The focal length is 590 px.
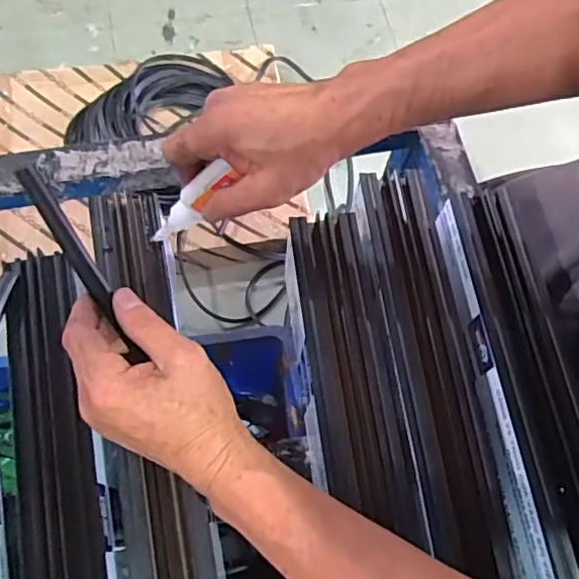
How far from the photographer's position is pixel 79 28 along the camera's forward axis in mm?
1772

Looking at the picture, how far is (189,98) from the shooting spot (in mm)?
1566

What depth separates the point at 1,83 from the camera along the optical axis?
1.572 m

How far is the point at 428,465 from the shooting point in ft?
1.365

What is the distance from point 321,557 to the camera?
0.318 metres

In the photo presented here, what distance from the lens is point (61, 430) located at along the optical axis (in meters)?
0.461

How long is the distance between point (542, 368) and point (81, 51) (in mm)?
1699

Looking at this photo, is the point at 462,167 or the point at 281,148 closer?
the point at 281,148

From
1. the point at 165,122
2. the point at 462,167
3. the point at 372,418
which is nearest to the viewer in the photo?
the point at 372,418

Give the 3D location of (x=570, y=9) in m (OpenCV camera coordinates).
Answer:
(0.153, -0.152, 0.326)

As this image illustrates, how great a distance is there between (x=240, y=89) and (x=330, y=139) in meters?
0.069

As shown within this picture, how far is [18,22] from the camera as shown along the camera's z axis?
178.5cm

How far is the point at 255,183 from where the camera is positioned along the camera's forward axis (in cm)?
39.1

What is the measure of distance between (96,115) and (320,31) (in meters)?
0.716

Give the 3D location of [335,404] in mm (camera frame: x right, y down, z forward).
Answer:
(34, 85, 436)

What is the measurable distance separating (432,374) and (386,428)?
58 millimetres

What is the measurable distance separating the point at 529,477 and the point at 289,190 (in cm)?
26.2

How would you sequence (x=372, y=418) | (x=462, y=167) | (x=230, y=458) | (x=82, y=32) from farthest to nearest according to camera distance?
1. (x=82, y=32)
2. (x=462, y=167)
3. (x=372, y=418)
4. (x=230, y=458)

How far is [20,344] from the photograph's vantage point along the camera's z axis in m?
0.456

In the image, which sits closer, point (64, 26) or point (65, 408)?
point (65, 408)

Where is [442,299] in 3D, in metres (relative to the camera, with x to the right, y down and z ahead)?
(0.123, 0.008, 0.480)

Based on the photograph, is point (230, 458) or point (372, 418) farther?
point (372, 418)

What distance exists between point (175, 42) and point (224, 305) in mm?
848
